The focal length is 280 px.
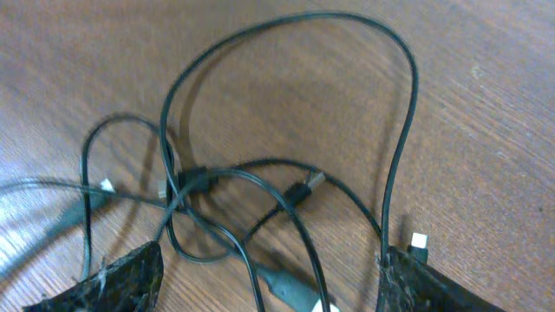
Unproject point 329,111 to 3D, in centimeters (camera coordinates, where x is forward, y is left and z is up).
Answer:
(19.4, -3.8, 3.0)

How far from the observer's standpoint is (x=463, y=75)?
0.695ft

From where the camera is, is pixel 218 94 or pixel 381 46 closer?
pixel 218 94

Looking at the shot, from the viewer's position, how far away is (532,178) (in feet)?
0.613

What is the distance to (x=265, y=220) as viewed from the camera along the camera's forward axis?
16.1 cm

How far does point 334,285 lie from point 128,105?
17.0cm

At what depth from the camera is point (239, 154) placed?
0.179 metres

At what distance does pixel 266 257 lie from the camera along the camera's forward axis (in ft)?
0.521

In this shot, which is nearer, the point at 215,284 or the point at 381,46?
the point at 215,284

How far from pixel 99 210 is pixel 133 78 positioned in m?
0.090

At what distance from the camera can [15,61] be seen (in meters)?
0.191

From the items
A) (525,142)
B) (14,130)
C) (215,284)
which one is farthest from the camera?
(525,142)

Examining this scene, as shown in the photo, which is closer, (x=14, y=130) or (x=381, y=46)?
(x=14, y=130)

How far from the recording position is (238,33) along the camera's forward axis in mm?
210

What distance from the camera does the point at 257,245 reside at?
0.161 m

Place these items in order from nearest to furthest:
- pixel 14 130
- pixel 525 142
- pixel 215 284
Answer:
pixel 215 284 < pixel 14 130 < pixel 525 142

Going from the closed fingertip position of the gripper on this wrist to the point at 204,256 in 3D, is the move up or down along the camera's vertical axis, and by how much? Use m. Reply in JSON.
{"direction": "down", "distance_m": 0.021}

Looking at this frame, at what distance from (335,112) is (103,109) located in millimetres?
154

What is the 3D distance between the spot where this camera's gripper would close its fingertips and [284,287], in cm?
6.4

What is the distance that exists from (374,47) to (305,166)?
0.113m

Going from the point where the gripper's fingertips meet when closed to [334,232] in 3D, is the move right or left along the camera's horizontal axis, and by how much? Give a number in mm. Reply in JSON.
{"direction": "right", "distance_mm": 35}

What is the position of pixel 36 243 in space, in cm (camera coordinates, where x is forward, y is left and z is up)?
(15.4, 13.2, -4.8)

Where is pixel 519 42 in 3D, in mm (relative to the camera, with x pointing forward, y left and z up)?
(226, -198, 92)

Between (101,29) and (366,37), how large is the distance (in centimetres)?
19.8

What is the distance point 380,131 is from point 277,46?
97mm

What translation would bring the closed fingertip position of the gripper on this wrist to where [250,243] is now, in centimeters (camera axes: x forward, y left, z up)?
(6.6, 1.4, -1.5)

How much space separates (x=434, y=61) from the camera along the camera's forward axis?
21.4cm
